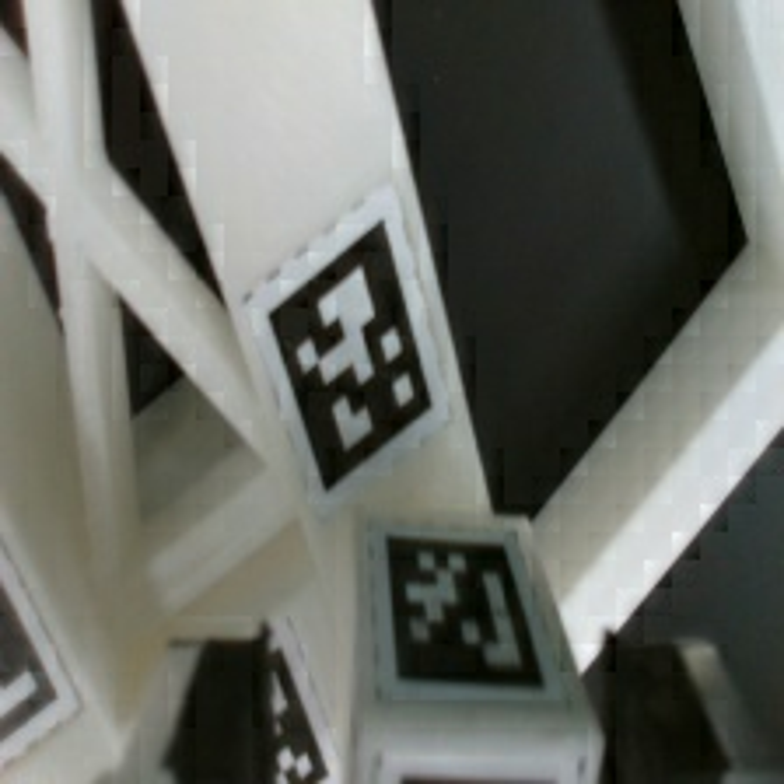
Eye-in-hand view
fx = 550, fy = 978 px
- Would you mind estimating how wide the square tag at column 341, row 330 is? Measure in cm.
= 2.4
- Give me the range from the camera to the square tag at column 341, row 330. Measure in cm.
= 8.8
